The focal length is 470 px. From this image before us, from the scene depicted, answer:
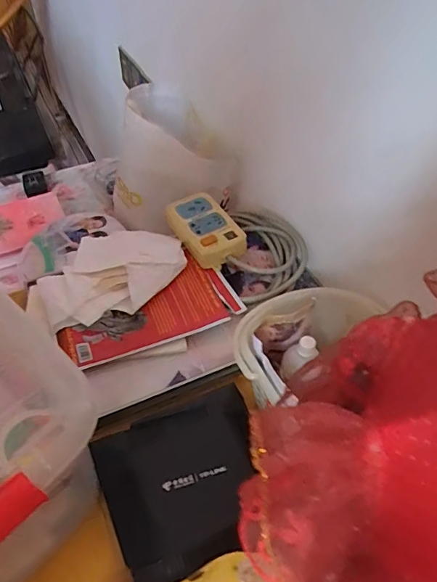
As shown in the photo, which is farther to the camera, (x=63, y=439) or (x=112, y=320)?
(x=112, y=320)

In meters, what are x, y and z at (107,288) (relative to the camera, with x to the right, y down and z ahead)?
(-0.147, -0.003, 0.619)

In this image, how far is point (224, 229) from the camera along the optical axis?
661mm

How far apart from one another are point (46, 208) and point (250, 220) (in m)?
0.52

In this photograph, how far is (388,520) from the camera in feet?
0.62

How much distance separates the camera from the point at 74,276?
638 mm

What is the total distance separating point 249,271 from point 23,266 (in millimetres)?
480

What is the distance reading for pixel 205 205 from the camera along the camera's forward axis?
2.303ft

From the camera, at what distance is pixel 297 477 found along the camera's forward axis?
0.20m

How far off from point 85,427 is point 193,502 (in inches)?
7.28

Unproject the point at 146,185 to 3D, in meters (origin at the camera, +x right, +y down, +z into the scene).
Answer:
(-0.136, -0.199, 0.881)

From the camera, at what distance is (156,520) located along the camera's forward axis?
47.6 cm

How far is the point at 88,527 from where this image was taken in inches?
18.24

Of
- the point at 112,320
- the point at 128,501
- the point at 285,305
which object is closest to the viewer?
the point at 128,501

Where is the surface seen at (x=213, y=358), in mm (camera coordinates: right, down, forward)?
(-7, 82, 566)

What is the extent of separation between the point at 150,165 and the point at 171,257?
0.934 ft

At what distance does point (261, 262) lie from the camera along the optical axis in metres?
0.69

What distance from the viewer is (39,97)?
110.5cm

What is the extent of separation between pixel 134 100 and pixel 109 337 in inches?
19.96

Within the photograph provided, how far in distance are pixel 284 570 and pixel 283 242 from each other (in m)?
0.54

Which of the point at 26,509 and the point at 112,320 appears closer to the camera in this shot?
the point at 26,509

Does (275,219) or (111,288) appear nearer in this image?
(111,288)

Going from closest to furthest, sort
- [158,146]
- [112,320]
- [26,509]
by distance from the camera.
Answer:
[26,509] < [112,320] < [158,146]
